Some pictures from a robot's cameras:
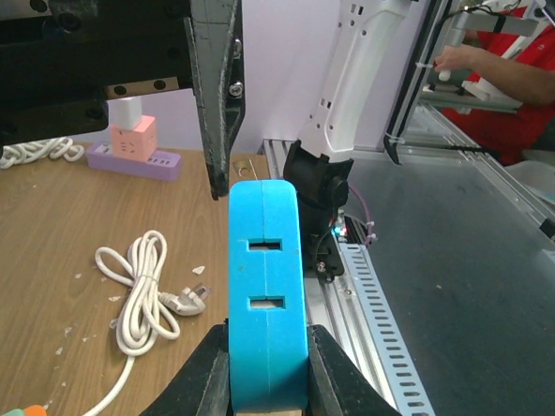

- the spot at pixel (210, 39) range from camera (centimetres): 13.3
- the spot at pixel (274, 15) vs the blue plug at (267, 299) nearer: blue plug at (267, 299)
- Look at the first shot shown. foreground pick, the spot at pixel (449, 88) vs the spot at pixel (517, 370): spot at pixel (517, 370)
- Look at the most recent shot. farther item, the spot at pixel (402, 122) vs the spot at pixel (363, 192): spot at pixel (402, 122)
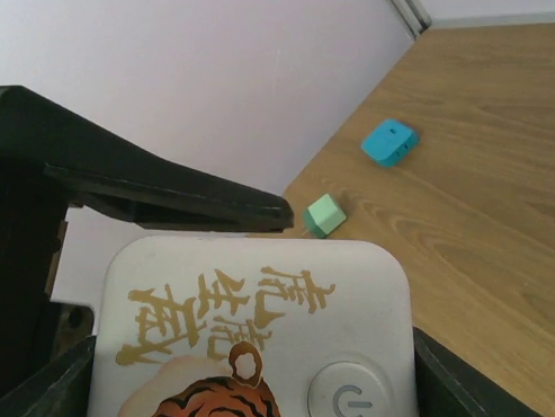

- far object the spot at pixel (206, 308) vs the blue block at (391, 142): blue block at (391, 142)
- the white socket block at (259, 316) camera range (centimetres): 7.7
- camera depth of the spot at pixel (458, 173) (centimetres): 46.9
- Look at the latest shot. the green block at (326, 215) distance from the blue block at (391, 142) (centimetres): 12.2
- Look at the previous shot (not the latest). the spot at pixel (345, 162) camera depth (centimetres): 48.7
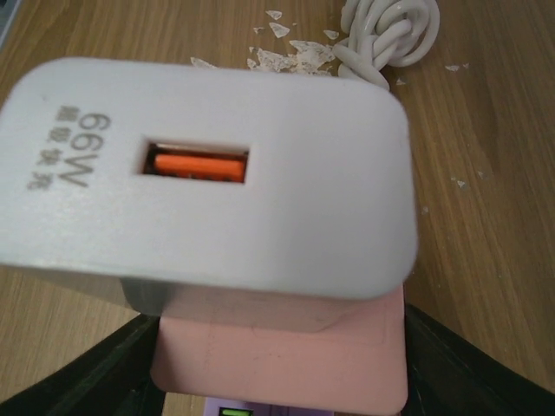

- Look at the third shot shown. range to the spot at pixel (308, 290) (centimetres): 3.5
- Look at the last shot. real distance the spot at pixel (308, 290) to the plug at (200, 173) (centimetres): 1.9
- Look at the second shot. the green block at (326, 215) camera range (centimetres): 53.5
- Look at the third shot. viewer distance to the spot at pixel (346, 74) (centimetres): 19.9
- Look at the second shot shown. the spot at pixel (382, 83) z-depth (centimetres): 68.5
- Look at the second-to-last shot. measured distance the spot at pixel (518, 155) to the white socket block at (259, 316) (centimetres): 43.3
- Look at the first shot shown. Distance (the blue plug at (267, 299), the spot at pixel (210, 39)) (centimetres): 9.9
